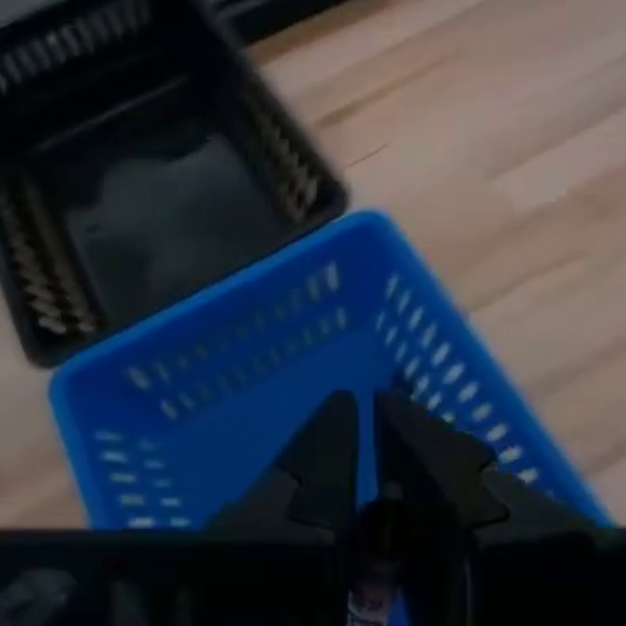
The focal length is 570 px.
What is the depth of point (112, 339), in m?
0.164
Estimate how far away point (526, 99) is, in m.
0.262
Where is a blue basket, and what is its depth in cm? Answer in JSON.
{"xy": [186, 397], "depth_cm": 20.2}
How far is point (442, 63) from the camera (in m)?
0.274
